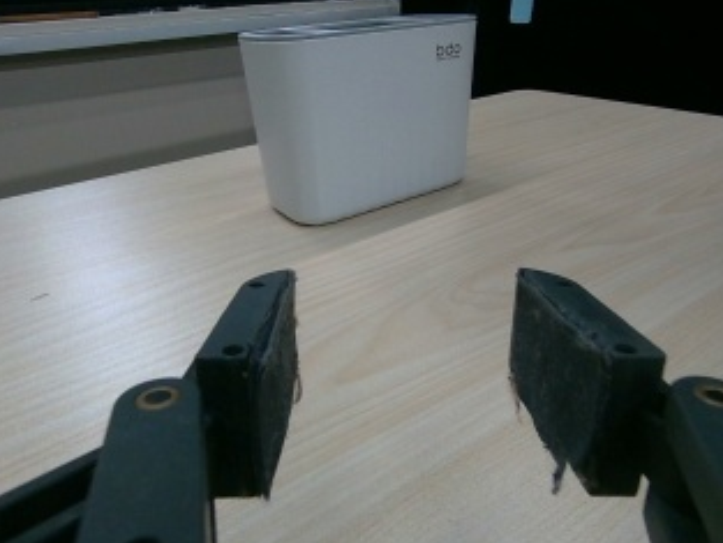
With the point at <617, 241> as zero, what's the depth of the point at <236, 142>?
141.8 cm
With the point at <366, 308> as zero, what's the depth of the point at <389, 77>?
5.9 cm
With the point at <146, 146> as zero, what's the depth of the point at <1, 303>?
-128.4 cm
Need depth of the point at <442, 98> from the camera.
32.4 cm
